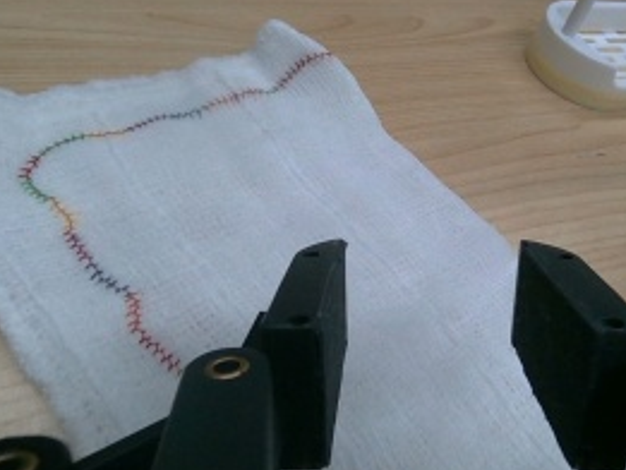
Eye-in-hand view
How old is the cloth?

Can't tell from the photo.

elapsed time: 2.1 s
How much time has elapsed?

2.1 s

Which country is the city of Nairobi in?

Kenya

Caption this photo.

A black gripper reaches over a white cloth with colorful stitching on a wooden surface.

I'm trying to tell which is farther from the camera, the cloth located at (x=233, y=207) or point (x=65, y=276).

cloth located at (x=233, y=207)

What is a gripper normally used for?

It is used for grasping and holding objects.

